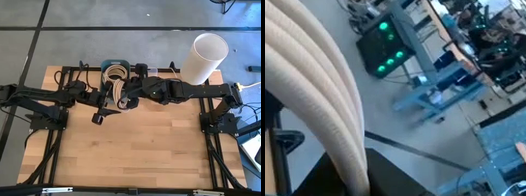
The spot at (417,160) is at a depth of 3.25 m.
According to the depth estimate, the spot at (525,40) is 3.73 m from the camera.
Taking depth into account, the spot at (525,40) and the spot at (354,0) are 1.97 m apart.
